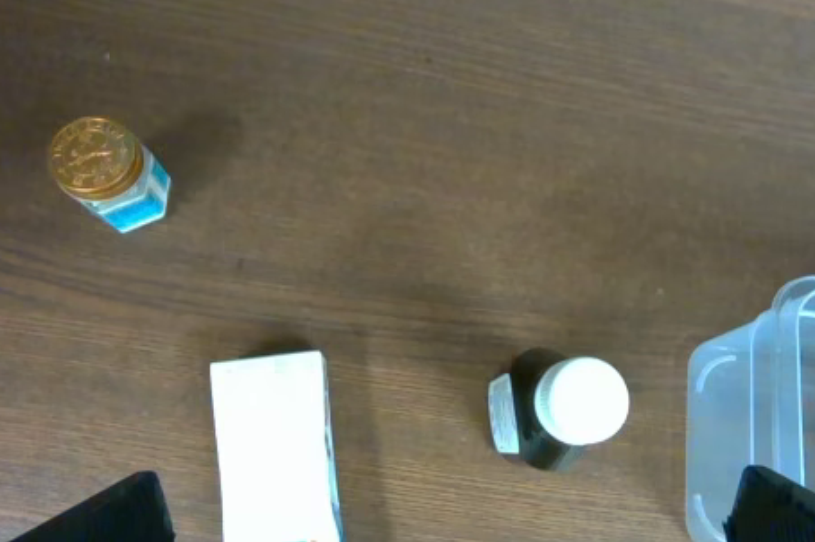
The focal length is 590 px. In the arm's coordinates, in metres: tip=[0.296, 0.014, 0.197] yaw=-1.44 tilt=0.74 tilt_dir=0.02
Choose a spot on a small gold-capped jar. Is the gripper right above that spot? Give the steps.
Small gold-capped jar: pixel (105, 167)
Where the gripper would land: (410, 475)
Error right in the picture ≈ -0.147 m
Error up in the picture ≈ 0.134 m
Picture right, in the arm's axes = (cos(yaw), sin(yaw)) = (cos(-1.44), sin(-1.44)) = (0.130, -0.991)
Picture up, in the arm's axes = (-sin(yaw), cos(yaw)) = (0.991, 0.130)
Move = error right × picture right + error up × picture up = -0.147 × (0.130, -0.991) + 0.134 × (0.991, 0.130) = (0.114, 0.163) m
Goal = tip + move = (0.296, 0.014) + (0.114, 0.163) = (0.410, 0.177) m
Length of the move = √(0.114² + 0.163²) = 0.199 m
Lined up (within 0.02 m)? 0.199 ≥ 0.02, so no
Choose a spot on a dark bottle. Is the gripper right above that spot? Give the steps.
Dark bottle: pixel (559, 399)
Where the gripper would land: (410, 475)
Error right in the picture ≈ 0.046 m
Error up in the picture ≈ 0.028 m
Picture right, in the arm's axes = (cos(yaw), sin(yaw)) = (cos(-1.44), sin(-1.44)) = (0.130, -0.991)
Picture up, in the arm's axes = (-sin(yaw), cos(yaw)) = (0.991, 0.130)
Move = error right × picture right + error up × picture up = 0.046 × (0.130, -0.991) + 0.028 × (0.991, 0.130) = (0.034, -0.042) m
Goal = tip + move = (0.296, 0.014) + (0.034, -0.042) = (0.330, -0.028) m
Length of the move = √(0.034² + (-0.042)²) = 0.054 m
Lined up (within 0.02 m)? 0.054 ≥ 0.02, so no
